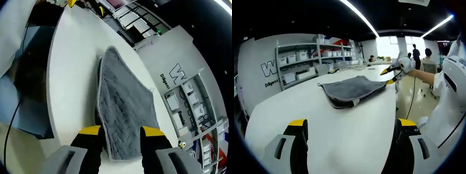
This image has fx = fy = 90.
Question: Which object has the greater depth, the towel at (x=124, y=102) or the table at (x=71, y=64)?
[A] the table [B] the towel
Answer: B

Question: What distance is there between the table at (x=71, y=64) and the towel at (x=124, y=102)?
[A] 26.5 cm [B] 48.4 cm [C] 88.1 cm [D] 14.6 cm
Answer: D

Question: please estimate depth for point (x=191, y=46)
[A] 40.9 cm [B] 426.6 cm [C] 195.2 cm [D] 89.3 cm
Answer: C

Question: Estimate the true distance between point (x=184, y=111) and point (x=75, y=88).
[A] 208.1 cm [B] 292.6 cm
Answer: B

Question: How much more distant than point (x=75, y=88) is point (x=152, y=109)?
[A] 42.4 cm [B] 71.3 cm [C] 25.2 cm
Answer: C

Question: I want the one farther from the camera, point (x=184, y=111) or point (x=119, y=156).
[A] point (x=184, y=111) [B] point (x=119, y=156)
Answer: A

